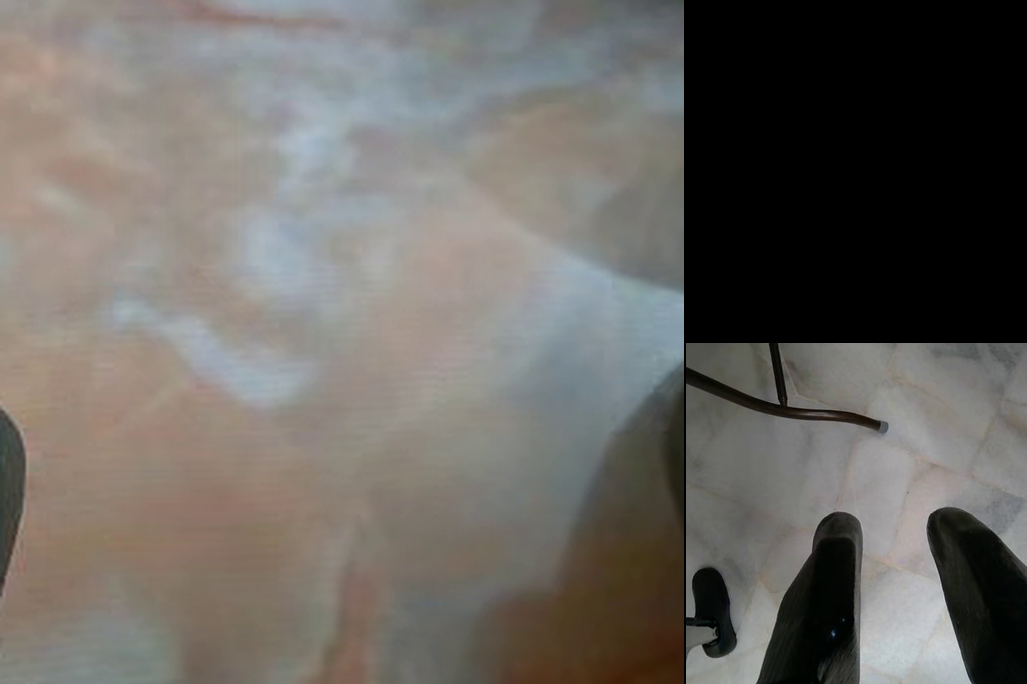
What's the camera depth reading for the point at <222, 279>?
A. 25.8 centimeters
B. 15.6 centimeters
B
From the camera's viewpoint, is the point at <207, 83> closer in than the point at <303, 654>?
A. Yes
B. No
B
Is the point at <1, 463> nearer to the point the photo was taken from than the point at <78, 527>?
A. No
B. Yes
B
